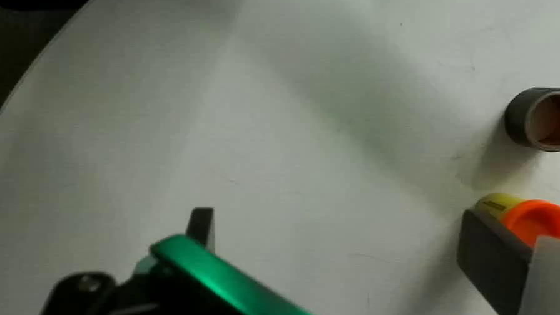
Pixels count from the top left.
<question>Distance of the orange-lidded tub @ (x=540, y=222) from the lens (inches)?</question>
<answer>~13.1 inches</answer>
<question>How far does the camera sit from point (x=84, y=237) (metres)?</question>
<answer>~0.363 metres</answer>
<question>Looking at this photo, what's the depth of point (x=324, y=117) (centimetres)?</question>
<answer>~36.0 centimetres</answer>
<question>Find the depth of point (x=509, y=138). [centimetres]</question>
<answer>~37.3 centimetres</answer>
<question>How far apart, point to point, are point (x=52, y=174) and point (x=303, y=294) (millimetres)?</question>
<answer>~225 millimetres</answer>
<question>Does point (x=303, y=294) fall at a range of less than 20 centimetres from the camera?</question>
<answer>no</answer>
